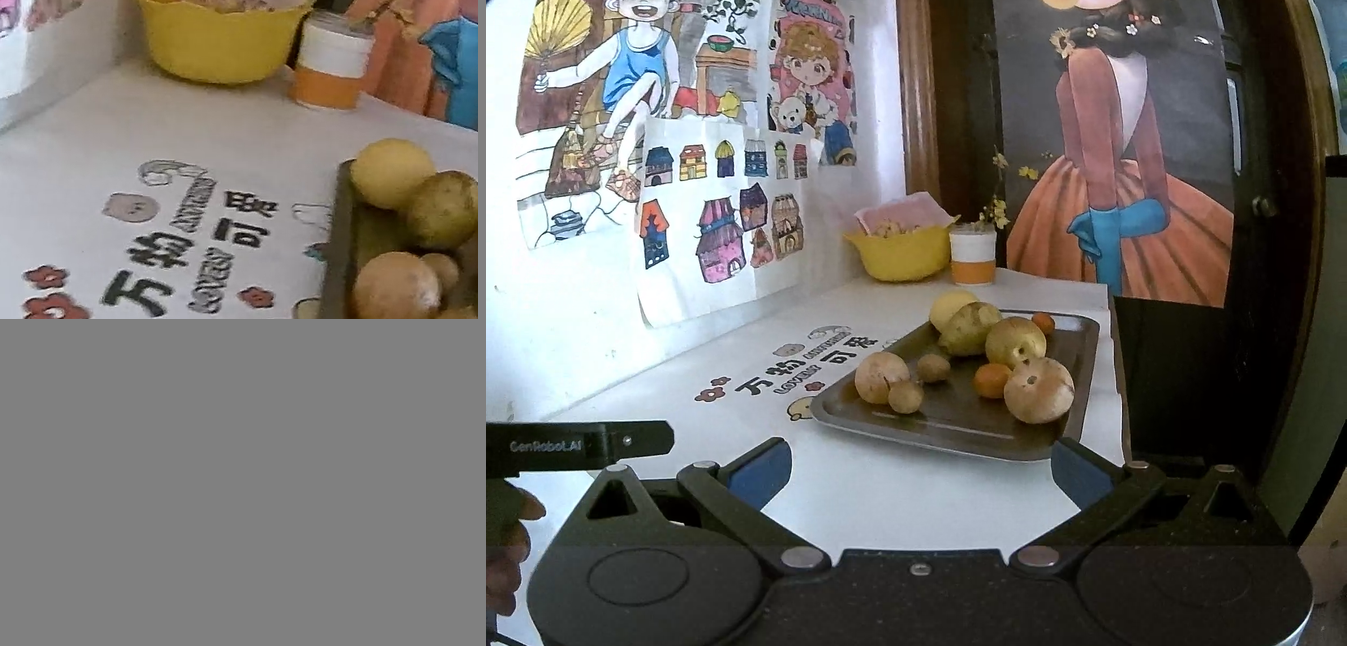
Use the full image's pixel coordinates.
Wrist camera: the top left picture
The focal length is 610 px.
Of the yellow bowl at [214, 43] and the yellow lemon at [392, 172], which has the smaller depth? the yellow lemon
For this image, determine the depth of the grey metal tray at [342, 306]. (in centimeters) 30.3 centimeters
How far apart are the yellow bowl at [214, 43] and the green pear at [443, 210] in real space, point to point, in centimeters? 33.7 centimeters
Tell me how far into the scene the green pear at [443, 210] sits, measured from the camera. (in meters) 0.390 meters
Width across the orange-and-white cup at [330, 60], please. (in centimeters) 8.0 centimeters
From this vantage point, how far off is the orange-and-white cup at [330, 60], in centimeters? 65.1 centimeters
